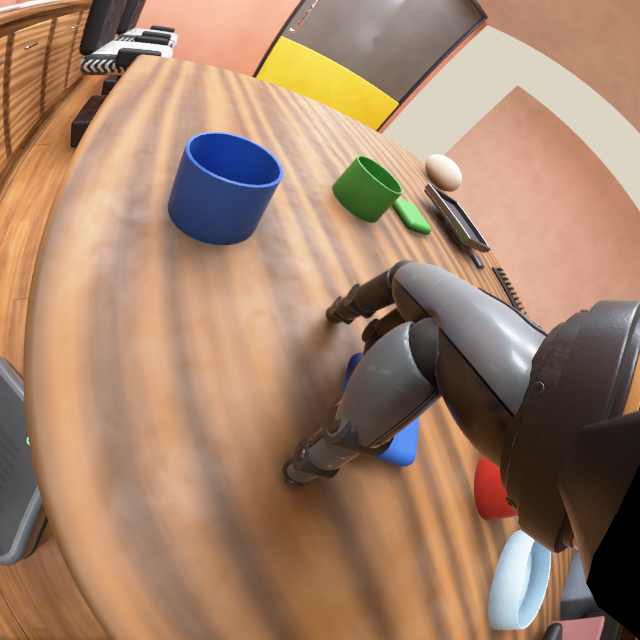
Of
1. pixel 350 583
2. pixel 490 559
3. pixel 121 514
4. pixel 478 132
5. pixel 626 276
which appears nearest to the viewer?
pixel 121 514

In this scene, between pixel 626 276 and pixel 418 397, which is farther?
pixel 626 276

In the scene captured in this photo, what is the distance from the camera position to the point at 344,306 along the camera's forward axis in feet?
0.597

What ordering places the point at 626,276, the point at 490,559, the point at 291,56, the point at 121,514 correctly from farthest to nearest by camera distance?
1. the point at 626,276
2. the point at 291,56
3. the point at 490,559
4. the point at 121,514

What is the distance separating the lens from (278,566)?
10.6cm

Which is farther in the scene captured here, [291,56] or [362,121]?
[362,121]

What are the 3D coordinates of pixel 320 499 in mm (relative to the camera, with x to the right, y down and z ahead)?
(0, 107, 140)

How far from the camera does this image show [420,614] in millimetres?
116

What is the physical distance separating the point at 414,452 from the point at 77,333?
22.7 centimetres

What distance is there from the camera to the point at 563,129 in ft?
8.471

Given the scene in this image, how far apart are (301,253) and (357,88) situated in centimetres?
327.6

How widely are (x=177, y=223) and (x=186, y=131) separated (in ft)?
0.555

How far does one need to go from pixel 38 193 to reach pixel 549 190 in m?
6.016

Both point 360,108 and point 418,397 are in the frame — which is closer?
point 418,397

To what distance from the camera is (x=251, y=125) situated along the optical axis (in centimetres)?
32.3

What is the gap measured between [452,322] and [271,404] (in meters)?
0.118

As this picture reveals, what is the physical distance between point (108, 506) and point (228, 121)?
42.5 centimetres

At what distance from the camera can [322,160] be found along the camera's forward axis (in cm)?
37.5

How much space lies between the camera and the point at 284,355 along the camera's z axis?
0.584 feet

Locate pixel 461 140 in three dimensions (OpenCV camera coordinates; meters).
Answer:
(2.886, -3.661, 4.243)

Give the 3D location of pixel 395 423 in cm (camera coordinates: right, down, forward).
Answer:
(2.6, 3.6, 8.9)

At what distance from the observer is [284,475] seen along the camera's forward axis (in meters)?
0.133

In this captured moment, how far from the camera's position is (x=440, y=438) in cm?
22.1
